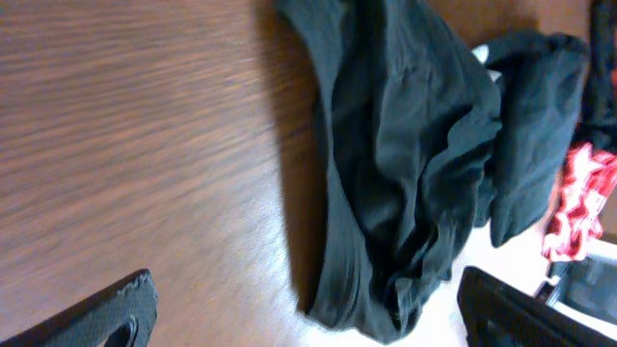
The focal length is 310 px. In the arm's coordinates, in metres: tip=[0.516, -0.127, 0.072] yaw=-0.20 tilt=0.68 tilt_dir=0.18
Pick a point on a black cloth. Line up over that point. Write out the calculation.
Black cloth: pixel (410, 107)
Going straight down, the gripper lands at: (213, 212)
Gap right in the picture: about 0.133 m
Gap up in the picture: about 0.052 m
Picture right, in the arm's axes = (cos(yaw), sin(yaw)) = (cos(-0.20), sin(-0.20)) = (0.980, -0.199)
Picture up, in the arm's axes = (-sin(yaw), cos(yaw)) = (0.199, 0.980)
Move = gap right * picture right + gap up * picture up = 0.133 * (0.980, -0.199) + 0.052 * (0.199, 0.980) = (0.141, 0.024) m
Goal = tip + move = (0.516, -0.127) + (0.141, 0.024) = (0.657, -0.103) m
Length of the move = sqrt(0.141^2 + 0.024^2) = 0.143 m
Already lined up (within 0.02 m)? 0.143 >= 0.02, so no
